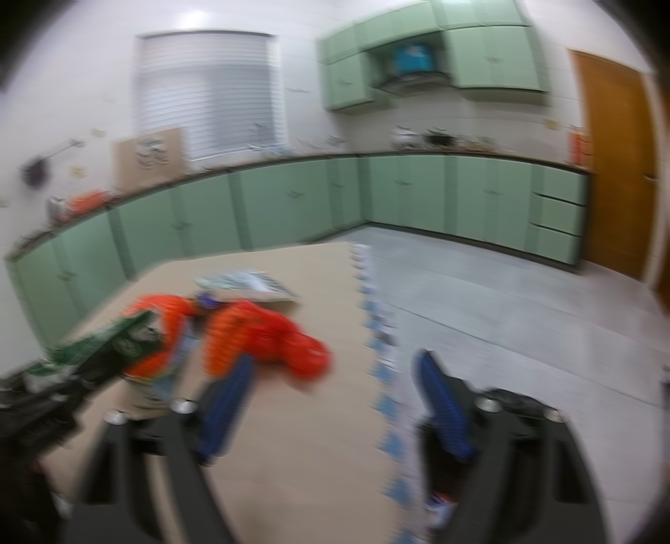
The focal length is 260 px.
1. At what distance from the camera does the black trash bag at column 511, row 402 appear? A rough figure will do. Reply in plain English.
The depth of the black trash bag at column 511, row 402 is 0.3 metres.
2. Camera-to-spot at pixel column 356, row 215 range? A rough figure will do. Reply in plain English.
The distance from the camera to the spot at pixel column 356, row 215 is 2.6 metres.
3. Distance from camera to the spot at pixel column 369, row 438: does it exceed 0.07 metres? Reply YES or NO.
YES.
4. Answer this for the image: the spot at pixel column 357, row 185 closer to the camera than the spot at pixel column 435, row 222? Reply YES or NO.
NO.
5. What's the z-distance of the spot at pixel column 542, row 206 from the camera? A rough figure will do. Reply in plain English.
The photo places the spot at pixel column 542, row 206 at a depth of 1.4 metres.
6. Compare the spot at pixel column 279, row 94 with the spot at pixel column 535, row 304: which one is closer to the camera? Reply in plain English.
In the comparison between the spot at pixel column 279, row 94 and the spot at pixel column 535, row 304, the closer to the camera is the spot at pixel column 535, row 304.
